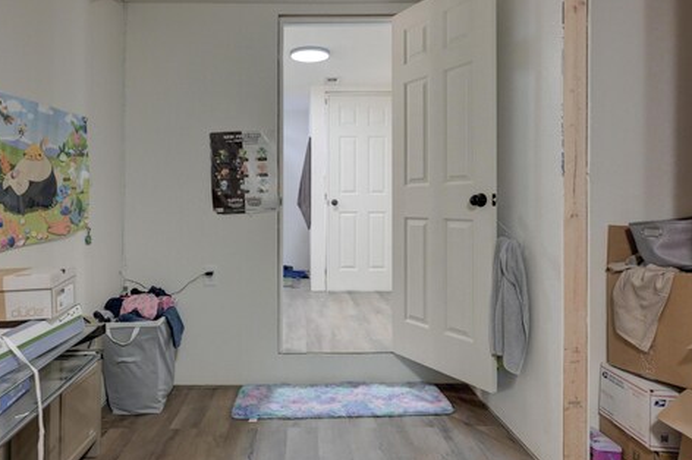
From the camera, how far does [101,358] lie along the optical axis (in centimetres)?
222

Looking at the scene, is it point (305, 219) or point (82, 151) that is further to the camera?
point (305, 219)

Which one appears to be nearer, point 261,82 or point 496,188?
point 496,188

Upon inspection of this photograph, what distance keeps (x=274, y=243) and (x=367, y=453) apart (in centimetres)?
125

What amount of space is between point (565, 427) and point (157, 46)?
2770mm

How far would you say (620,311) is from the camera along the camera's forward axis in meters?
1.83

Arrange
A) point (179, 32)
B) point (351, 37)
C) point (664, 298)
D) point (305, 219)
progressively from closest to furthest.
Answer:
point (664, 298)
point (179, 32)
point (351, 37)
point (305, 219)

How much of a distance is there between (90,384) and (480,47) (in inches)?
87.6

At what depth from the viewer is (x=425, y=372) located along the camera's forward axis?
270 centimetres

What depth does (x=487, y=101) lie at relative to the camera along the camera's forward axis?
2052 millimetres

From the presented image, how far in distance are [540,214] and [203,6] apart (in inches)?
84.9

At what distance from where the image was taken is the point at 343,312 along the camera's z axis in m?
4.16

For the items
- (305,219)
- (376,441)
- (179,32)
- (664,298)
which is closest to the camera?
(664,298)

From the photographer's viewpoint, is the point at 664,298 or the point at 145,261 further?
the point at 145,261

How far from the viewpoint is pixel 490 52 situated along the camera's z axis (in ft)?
6.68

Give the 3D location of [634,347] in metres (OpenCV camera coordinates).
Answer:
(1.09, 0.45, 1.79)

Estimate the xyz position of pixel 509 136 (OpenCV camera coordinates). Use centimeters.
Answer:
(77, -44, 218)

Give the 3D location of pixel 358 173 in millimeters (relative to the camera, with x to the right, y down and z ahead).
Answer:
(131, -627, 5066)

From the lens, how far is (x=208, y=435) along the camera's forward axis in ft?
6.83

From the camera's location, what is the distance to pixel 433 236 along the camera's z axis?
7.76ft

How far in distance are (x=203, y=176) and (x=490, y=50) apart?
1.66 m

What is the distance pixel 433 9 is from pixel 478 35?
37 cm

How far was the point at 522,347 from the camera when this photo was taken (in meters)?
1.97
